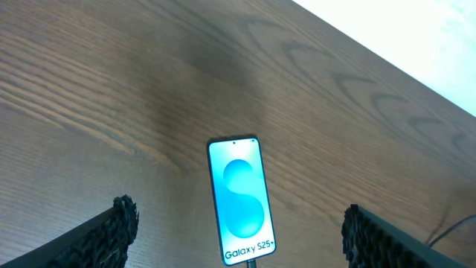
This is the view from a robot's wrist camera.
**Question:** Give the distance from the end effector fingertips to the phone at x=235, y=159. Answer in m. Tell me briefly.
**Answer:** Measured from the fingertips, the phone at x=235, y=159 is 0.231 m away.

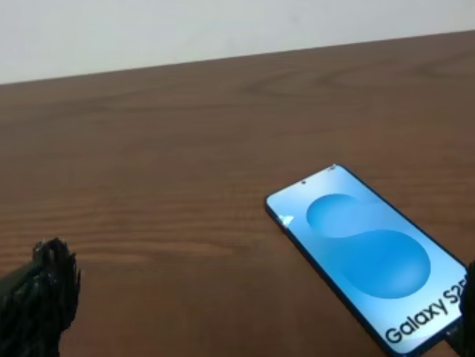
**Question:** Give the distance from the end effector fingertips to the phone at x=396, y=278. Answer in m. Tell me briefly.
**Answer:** Measured from the fingertips, the phone at x=396, y=278 is 0.203 m away.

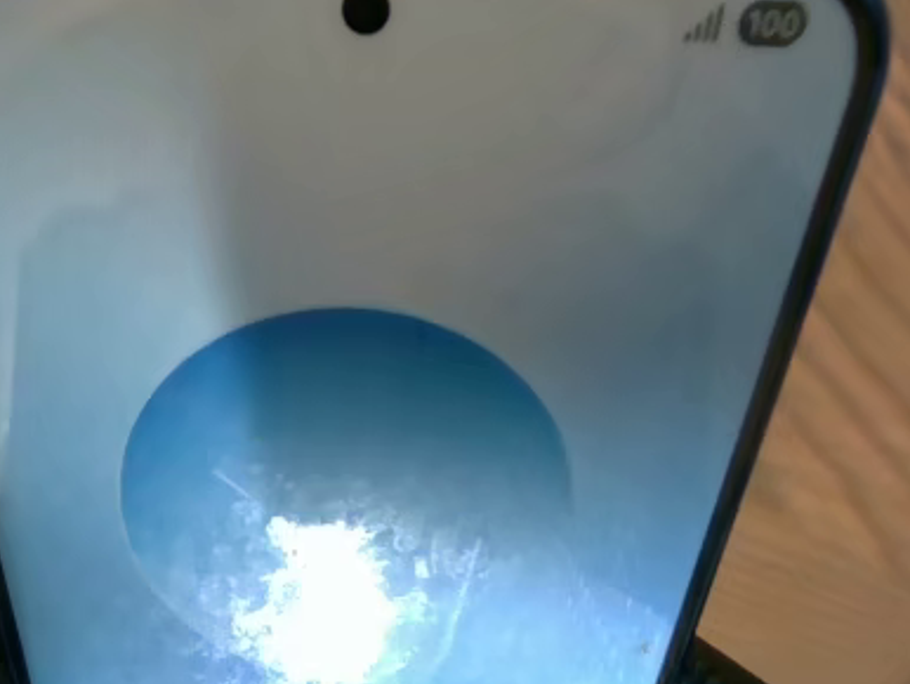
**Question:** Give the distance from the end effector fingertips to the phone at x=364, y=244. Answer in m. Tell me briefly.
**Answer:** Measured from the fingertips, the phone at x=364, y=244 is 0.057 m away.

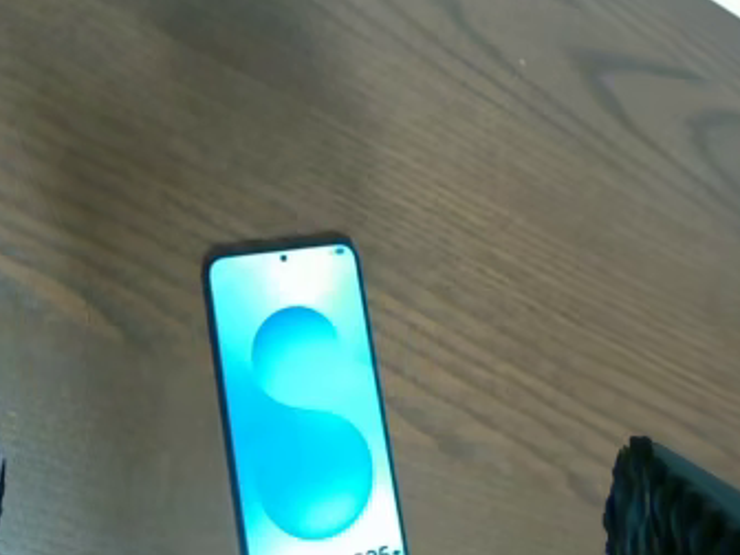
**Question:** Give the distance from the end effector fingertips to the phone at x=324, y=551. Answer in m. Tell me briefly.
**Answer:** Measured from the fingertips, the phone at x=324, y=551 is 0.239 m away.

